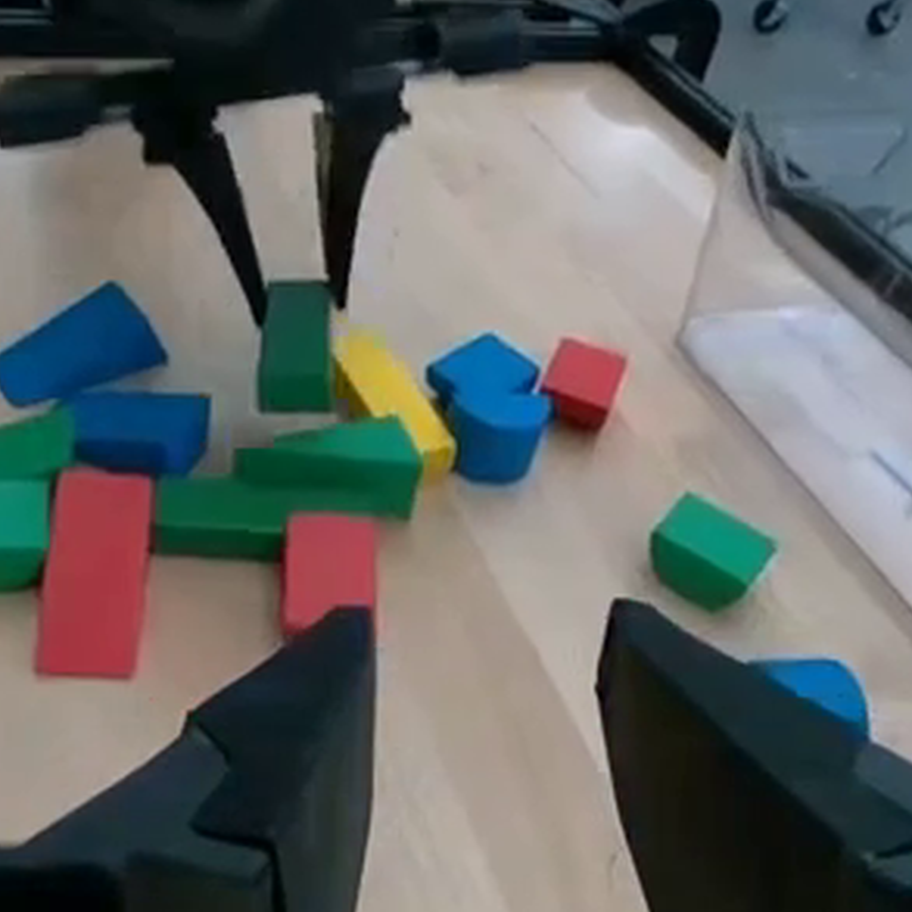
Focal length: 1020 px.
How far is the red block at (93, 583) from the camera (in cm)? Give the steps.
Real size ≈ 6.4 cm
Endpoints: (87, 674), (102, 472)
Size in pixels = √((102 - 87)² + (674 - 472)²) = 203 px
Depth = focal length · real size / size in pixels = 1020 · 6.4 / 203 = 32.2 cm
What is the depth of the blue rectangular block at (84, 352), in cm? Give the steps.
Real size ≈ 6.0 cm
Endpoints: (7, 399), (143, 317)
Size in pixels = √((143 - 7)² + (399 - 317)²) = 159 px
Depth = focal length · real size / size in pixels = 1020 · 6.0 / 159 = 38.5 cm
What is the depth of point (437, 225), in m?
0.529
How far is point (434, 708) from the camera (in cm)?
31.5
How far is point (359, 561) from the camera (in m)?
0.325
